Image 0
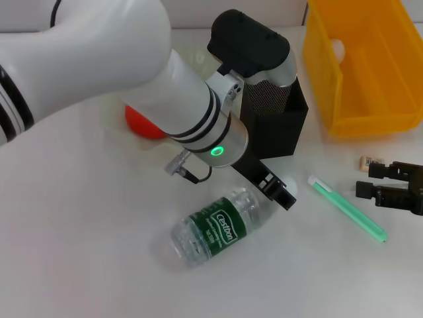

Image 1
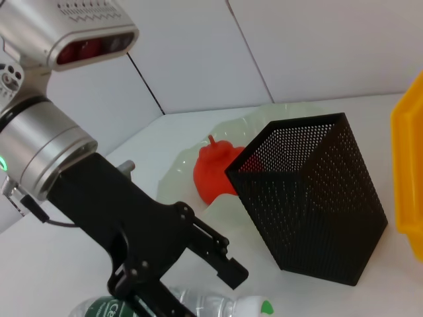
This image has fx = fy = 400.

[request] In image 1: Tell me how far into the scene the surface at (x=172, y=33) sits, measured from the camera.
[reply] 794mm
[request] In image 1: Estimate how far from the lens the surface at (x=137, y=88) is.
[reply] 996mm
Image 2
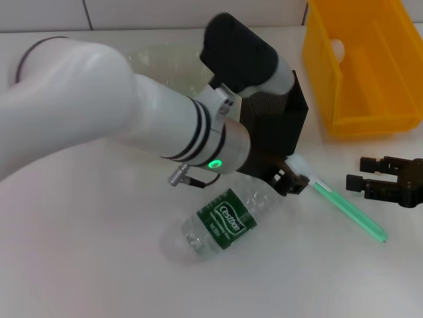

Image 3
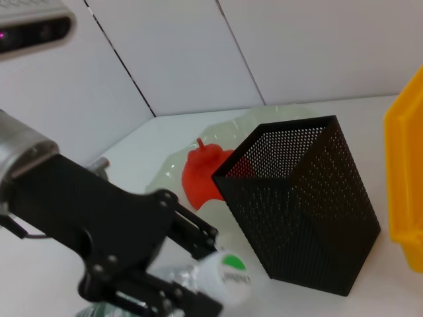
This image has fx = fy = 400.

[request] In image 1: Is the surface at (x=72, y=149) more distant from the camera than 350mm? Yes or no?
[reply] No
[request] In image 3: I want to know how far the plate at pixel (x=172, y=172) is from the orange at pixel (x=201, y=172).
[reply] 75mm
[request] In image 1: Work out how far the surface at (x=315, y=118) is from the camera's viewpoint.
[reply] 317mm
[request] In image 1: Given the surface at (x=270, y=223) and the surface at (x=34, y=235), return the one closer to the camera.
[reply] The surface at (x=270, y=223)
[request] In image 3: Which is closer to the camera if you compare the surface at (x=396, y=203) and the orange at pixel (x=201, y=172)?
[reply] The surface at (x=396, y=203)
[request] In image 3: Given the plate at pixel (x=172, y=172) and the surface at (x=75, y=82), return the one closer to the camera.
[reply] The plate at pixel (x=172, y=172)
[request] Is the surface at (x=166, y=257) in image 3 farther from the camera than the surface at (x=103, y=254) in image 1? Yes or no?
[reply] No
